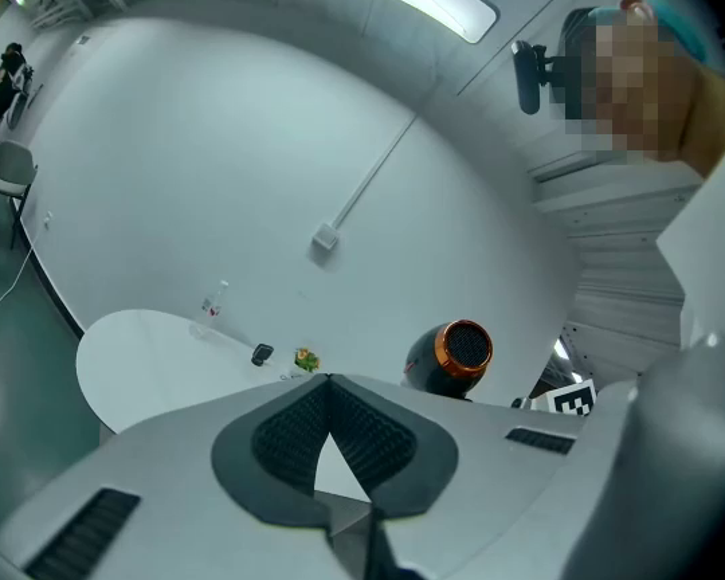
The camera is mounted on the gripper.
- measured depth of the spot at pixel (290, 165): 755 millimetres.
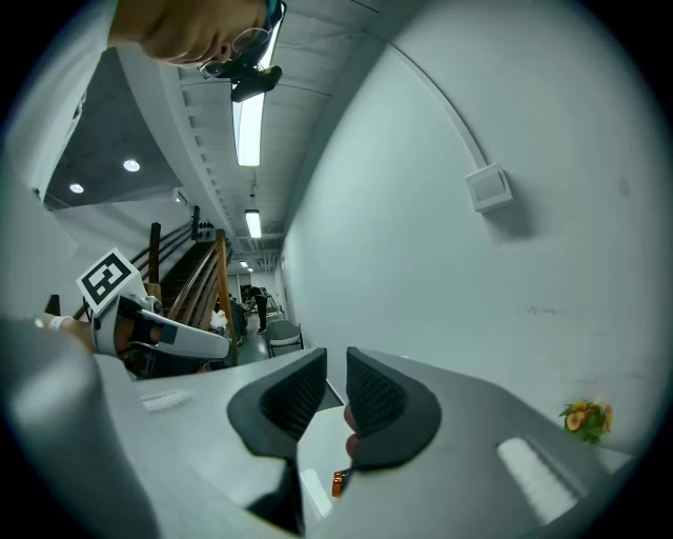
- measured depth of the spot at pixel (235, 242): 3457 millimetres.
